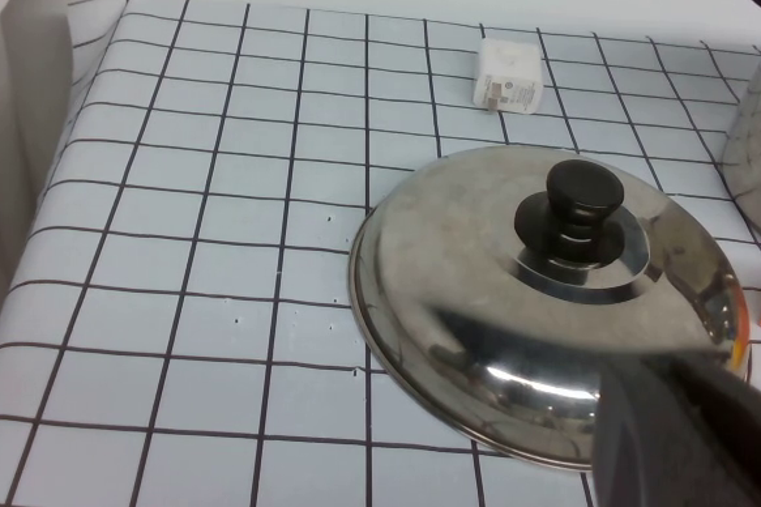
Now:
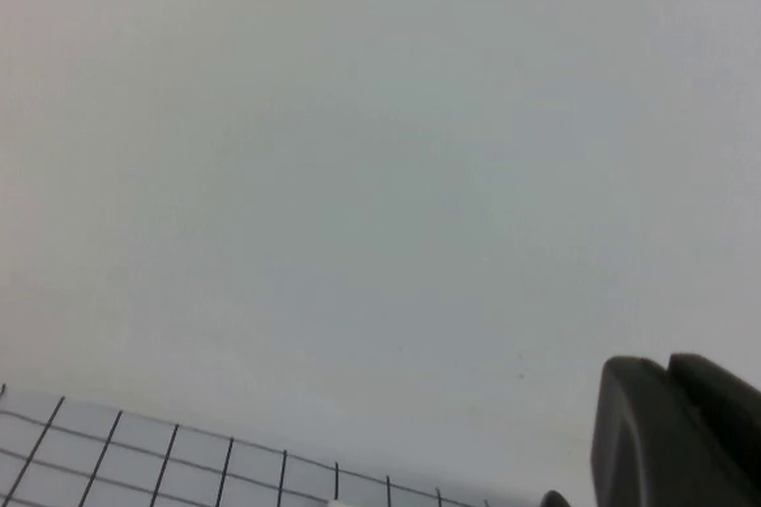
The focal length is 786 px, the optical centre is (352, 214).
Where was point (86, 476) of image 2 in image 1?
[231, 54]
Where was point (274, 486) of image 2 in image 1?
[420, 46]
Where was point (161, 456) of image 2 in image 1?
[299, 33]
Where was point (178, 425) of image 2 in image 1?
[309, 9]
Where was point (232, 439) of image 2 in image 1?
[368, 14]
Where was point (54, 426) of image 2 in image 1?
[187, 20]
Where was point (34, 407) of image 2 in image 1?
[163, 8]
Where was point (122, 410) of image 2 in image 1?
[249, 3]
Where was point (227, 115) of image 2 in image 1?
out of view
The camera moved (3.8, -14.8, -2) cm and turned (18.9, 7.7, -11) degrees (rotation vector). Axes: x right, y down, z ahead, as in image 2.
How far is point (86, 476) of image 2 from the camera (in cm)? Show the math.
Same point in image 1: (231, 54)
Lens distortion: small
With the camera's turn undone = (231, 54) rotated by (-18.9, -7.7, 11) degrees = (131, 283)
Shift in y = 283 − 476 = -193 px
Pixels from centre = 283 − 214 = 69 px
Depth = (focal length × move down − pixels from centre × move ahead) ÷ shift = (786 × (-14.8) − 69 × (-2)) ÷ (-193) = (-11632.8 − (-138)) ÷ (-193) = -11494.8 ÷ (-193) = 59.6 cm
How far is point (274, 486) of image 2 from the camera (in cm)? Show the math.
Same point in image 1: (420, 46)
Lens distortion: small
With the camera's turn undone = (420, 46) rotated by (-18.9, -7.7, 11) degrees = (319, 313)
Shift in y = 313 − 486 = -173 px
Pixels from centre = 313 − 214 = 99 px
Depth = (focal length × move down − pixels from centre × move ahead) ÷ shift = (786 × (-14.8) − 99 × (-2)) ÷ (-173) = (-11632.8 − (-198)) ÷ (-173) = -11434.8 ÷ (-173) = 66.1 cm
